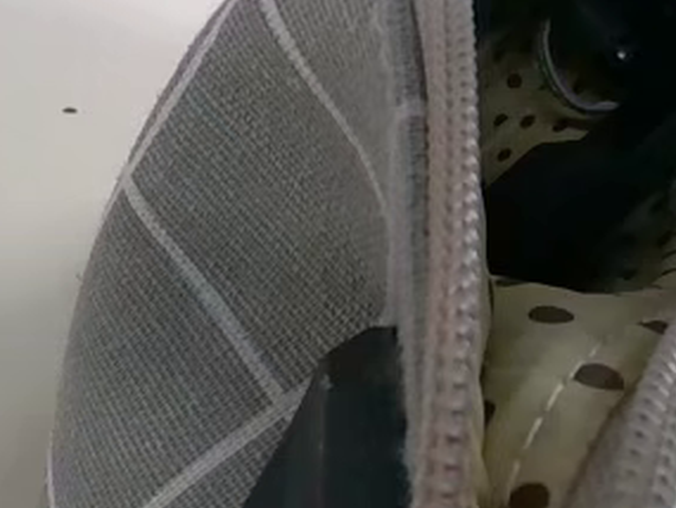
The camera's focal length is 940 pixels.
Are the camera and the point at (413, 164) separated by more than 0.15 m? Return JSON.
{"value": false}
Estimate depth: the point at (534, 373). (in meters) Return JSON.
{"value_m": 0.076}
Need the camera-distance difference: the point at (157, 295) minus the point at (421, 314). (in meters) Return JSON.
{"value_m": 0.042}
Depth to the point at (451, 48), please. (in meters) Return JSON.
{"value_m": 0.084}
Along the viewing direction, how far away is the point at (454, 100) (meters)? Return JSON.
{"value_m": 0.080}
